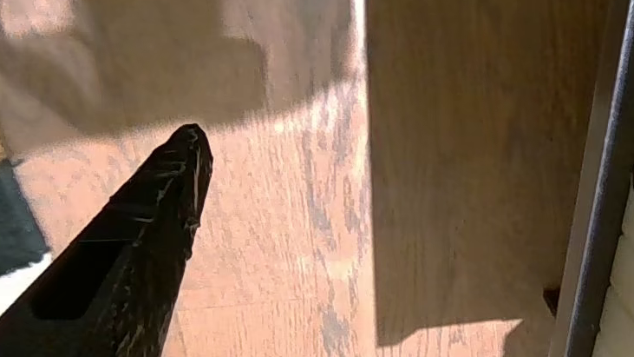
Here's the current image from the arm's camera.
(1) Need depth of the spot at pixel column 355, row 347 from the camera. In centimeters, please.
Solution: 57.1 cm
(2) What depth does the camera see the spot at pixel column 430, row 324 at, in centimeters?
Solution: 55.7 cm
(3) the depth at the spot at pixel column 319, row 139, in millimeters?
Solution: 458 mm
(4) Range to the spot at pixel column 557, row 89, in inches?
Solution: 17.3 in
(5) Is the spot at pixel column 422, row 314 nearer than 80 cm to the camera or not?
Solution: Yes
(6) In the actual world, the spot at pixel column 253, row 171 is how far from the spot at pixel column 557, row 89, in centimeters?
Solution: 25.7 cm
